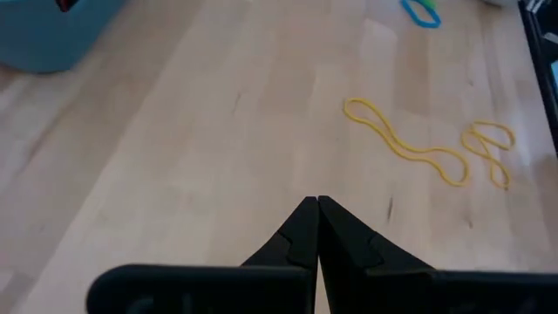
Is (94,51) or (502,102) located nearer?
(94,51)

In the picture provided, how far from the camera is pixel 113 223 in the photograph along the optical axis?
19.7cm

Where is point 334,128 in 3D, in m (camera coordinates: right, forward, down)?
(0.053, 0.283, -0.031)

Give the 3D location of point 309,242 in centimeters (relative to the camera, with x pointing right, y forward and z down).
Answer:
(0.7, 6.9, 2.0)

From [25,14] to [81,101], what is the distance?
70 millimetres

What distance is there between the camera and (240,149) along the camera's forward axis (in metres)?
0.247

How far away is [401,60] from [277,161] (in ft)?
0.743

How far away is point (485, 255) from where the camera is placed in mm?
268

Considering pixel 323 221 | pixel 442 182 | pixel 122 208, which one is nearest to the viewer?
pixel 323 221

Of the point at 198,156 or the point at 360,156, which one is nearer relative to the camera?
the point at 198,156

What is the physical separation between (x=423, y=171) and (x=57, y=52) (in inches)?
13.32

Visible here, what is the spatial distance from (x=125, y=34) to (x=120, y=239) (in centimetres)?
19.2

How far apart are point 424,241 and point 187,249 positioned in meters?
0.206

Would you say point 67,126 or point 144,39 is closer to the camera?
point 67,126

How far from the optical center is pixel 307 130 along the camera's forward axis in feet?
0.899

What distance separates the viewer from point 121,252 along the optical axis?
191 mm

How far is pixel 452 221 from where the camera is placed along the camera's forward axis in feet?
0.896

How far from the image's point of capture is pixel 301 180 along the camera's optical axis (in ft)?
0.820

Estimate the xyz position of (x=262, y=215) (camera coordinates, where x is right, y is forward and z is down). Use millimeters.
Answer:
(-15, 228, 44)

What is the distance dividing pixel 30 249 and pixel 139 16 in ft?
0.737

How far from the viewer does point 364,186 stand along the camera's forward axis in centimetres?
26.4

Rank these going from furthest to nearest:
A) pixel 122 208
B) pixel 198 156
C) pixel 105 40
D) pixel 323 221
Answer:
pixel 105 40 → pixel 198 156 → pixel 122 208 → pixel 323 221

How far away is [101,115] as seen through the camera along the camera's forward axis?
227mm
